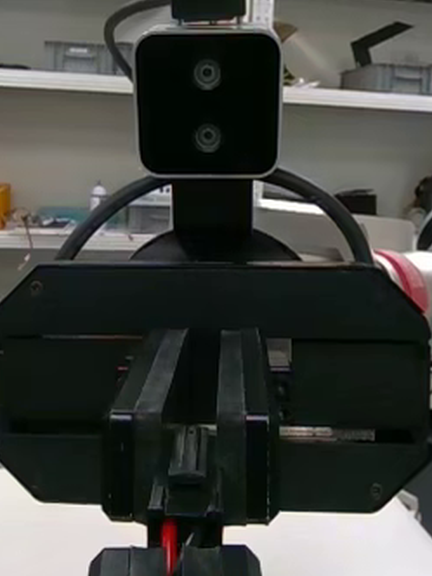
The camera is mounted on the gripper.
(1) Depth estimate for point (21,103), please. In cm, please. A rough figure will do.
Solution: ~285 cm
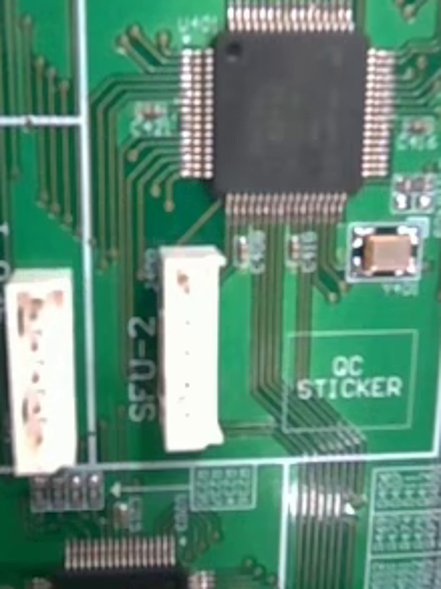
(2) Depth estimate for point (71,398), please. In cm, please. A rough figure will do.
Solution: ~5 cm
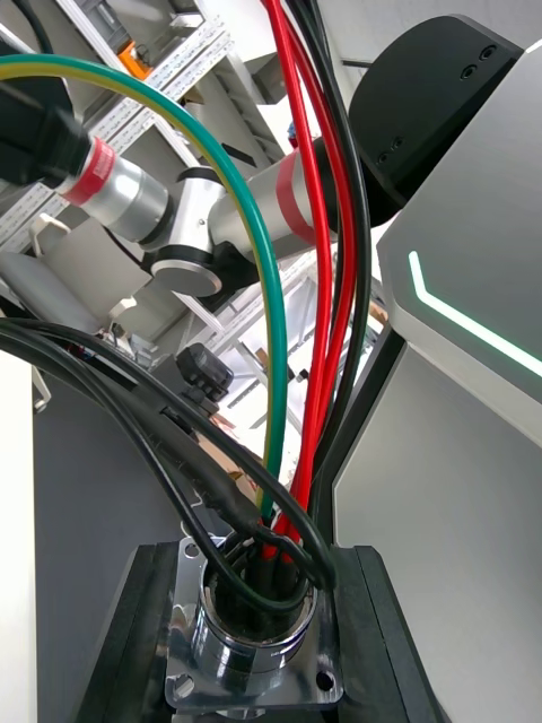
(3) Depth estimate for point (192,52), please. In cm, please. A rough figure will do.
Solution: ~203 cm
